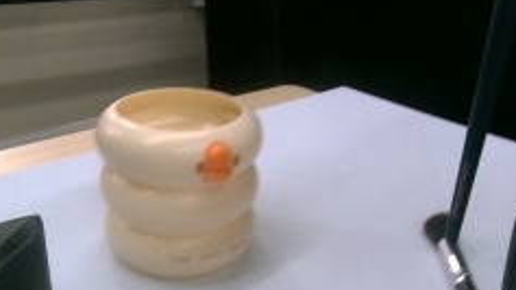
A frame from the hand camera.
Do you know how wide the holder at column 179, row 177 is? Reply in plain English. Somewhere near 93 mm.
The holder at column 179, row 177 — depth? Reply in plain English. The depth is 258 mm.
